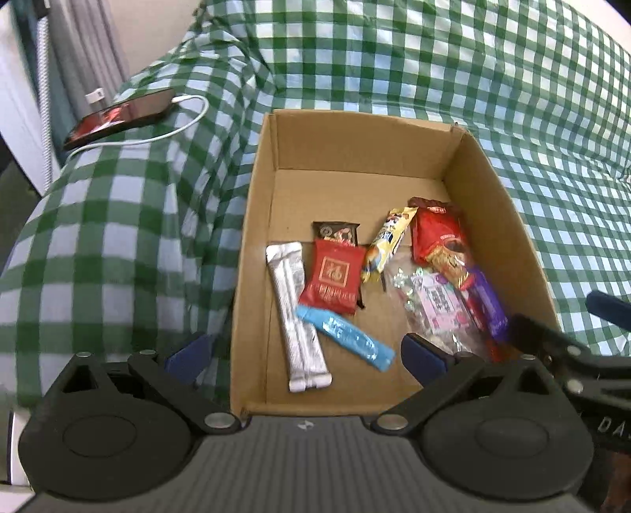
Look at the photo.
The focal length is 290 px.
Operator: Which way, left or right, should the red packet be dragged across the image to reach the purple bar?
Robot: right
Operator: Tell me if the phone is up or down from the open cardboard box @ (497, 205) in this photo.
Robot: up
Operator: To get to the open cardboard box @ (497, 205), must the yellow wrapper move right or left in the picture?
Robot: right
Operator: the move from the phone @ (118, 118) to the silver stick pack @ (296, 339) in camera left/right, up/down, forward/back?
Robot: right by 22.2 centimetres, down by 25.2 centimetres, forward by 0.5 centimetres
